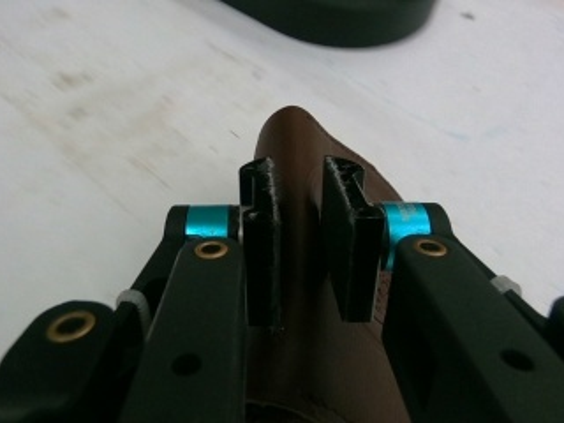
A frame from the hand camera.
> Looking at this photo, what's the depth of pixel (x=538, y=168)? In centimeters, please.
About 21.5 centimetres.
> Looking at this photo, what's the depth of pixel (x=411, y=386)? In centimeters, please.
About 7.1 centimetres.
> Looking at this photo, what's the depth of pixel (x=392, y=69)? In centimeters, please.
About 25.4 centimetres.
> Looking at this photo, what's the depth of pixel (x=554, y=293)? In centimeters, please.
About 17.5 centimetres.
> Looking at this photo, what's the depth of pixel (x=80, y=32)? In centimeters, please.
About 25.5 centimetres.
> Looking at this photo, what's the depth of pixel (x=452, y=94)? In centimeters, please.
About 24.4 centimetres.
